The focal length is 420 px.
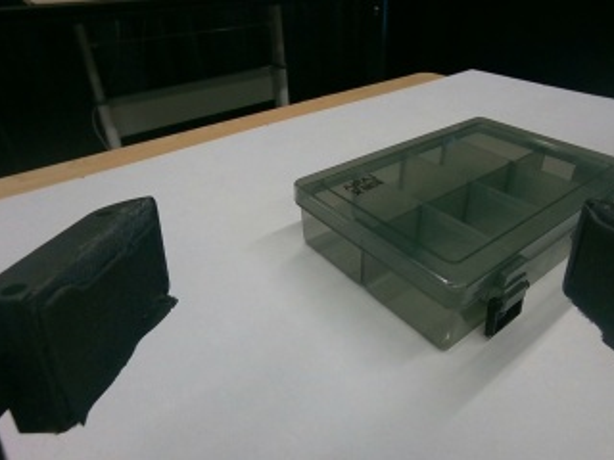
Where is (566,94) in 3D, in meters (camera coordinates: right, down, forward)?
(0.369, -0.192, 0.562)

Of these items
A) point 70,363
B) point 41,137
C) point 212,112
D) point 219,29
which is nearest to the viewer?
point 70,363

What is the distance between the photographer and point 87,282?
6.8cm

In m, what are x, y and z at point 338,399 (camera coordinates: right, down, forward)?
(0.015, 0.078, 0.190)

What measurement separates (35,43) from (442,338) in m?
1.56

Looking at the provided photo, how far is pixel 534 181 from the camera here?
11.06 inches

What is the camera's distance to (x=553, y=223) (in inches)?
8.60

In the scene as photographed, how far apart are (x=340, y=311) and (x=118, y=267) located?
0.576 ft

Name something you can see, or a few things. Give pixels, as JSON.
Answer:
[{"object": "box", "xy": [463, 217]}]

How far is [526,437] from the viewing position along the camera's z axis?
0.547 ft

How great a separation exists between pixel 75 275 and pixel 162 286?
21mm

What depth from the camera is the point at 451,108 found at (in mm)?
522

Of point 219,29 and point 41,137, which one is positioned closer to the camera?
point 41,137

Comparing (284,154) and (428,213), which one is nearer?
(428,213)

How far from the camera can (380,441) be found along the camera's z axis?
17.1 cm

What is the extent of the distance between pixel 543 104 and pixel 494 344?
1.465ft

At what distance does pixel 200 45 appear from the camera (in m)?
1.61

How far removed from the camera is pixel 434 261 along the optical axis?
0.654ft
